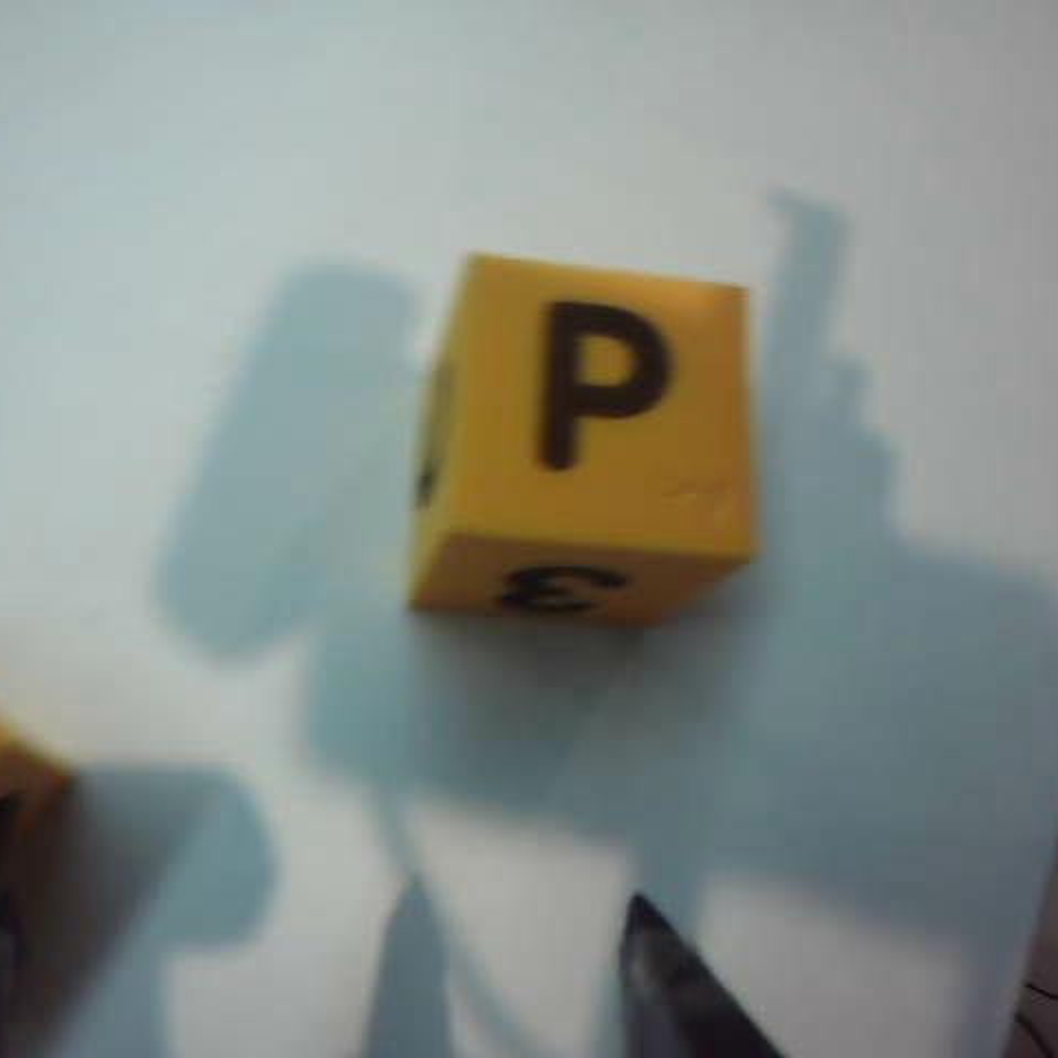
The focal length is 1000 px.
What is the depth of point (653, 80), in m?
0.251
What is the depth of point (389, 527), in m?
0.204
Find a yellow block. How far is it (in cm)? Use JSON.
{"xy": [585, 483], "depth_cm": 15.8}
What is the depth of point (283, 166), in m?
0.229
